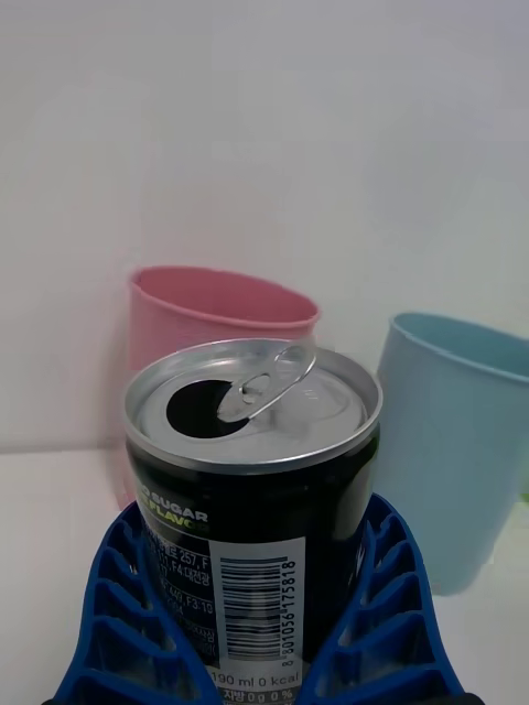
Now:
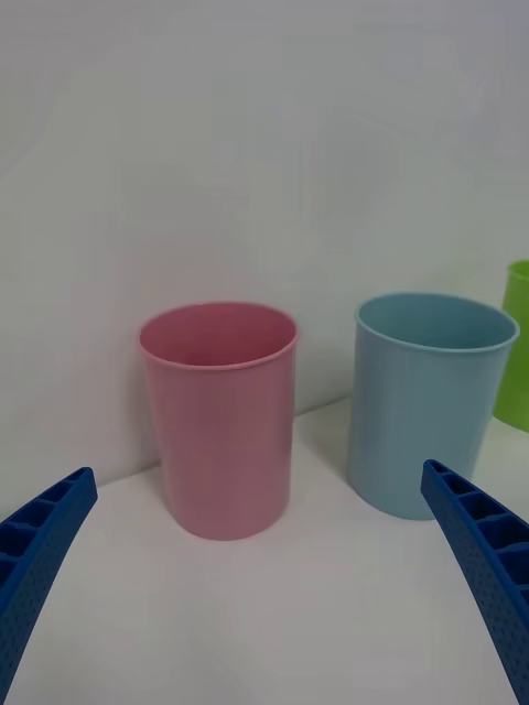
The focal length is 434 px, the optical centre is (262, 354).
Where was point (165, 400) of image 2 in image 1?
[143, 354]
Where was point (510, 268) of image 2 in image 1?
out of view
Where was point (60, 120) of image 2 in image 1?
[118, 26]
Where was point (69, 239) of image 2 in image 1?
[94, 160]
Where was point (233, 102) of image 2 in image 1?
[307, 68]
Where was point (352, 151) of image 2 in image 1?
[422, 161]
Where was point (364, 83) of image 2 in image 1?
[451, 92]
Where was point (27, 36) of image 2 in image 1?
out of view
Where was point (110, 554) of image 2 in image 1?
[31, 530]
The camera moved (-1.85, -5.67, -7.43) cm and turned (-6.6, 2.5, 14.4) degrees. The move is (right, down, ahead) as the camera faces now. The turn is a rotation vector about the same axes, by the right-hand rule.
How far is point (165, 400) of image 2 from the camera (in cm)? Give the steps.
Match in image 1: (143, 354)
Lens distortion: small
With the camera's turn undone = (143, 354) rotated by (6.6, -2.5, -14.4) degrees = (120, 337)
Disparity in y = 337 − 400 = -63 px
Pixels from centre = 337 − 354 = -17 px
Depth = (focal length × move down − pixels from centre × move ahead) / disparity = (434 × (-5.67) − (-17) × (-7.43)) / (-63) = (-2460.78 − 126.31) / (-63) = -2587.09 / (-63) = 41.1 cm
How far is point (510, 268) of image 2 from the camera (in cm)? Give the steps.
Match in image 1: out of view, so can't triangulate
Estimated depth ≈ 63.8 cm
